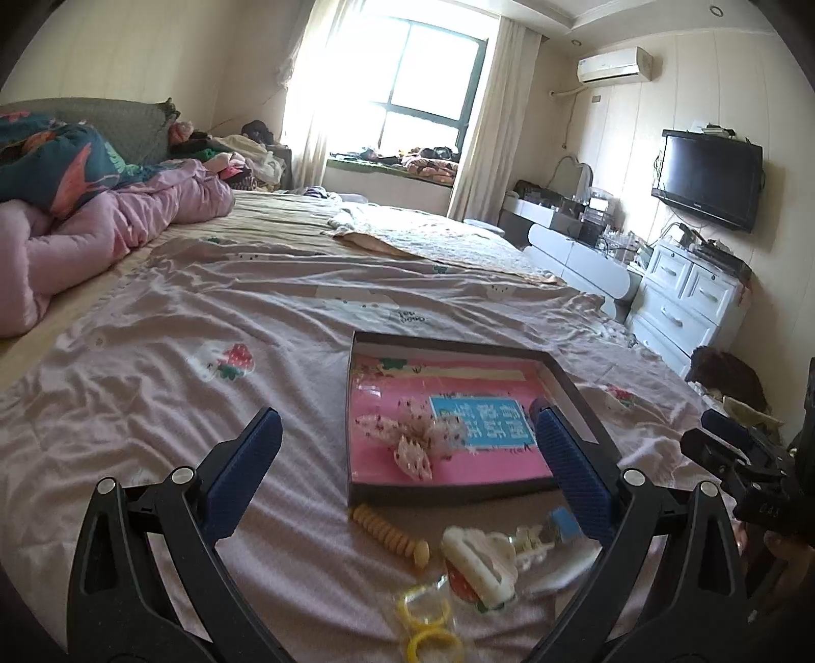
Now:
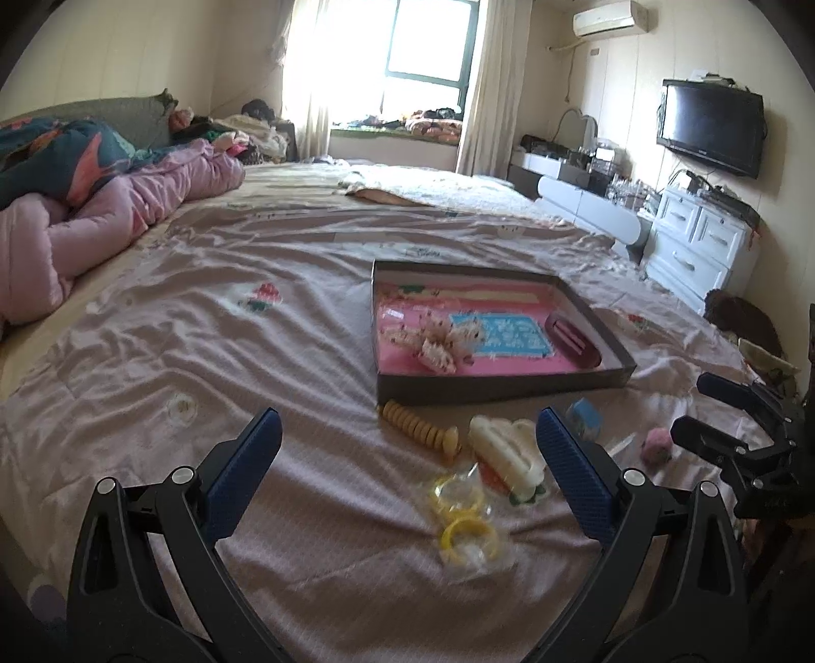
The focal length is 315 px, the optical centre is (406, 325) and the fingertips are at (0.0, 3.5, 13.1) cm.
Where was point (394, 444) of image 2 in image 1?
[363, 552]
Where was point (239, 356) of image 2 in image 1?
[205, 434]
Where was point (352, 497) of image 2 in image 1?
[320, 607]
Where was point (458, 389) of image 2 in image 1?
[433, 496]
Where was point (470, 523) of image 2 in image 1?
[436, 637]
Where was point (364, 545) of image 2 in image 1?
[332, 648]
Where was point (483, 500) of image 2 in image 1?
[451, 613]
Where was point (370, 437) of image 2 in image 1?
[339, 544]
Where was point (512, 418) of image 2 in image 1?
[487, 530]
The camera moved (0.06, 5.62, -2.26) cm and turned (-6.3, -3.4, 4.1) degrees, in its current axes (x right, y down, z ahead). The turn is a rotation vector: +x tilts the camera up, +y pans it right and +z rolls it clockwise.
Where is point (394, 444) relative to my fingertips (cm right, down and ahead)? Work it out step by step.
In image 1: (363, 552)
Lens distortion: too large to triangulate
Estimated depth ~ 23.2 cm
Right of the camera ~ -1.0 cm
Down from the camera ~ 9.3 cm
Offset = (right, down, depth) - fingertips = (-1.0, 9.3, 23.2) - (0.0, 3.5, 13.1) = (-1.0, 5.8, 10.1) cm
Between the fingers? no
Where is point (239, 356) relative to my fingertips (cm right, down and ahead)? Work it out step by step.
In image 1: (205, 434)
Lens distortion: too large to triangulate
Estimated depth ~ 28.1 cm
Right of the camera ~ -16.7 cm
Down from the camera ~ 3.1 cm
Offset = (right, down, depth) - fingertips = (-16.7, 3.1, 28.1) - (0.0, 3.5, 13.1) = (-16.7, -0.4, 15.0) cm
Between the fingers? no
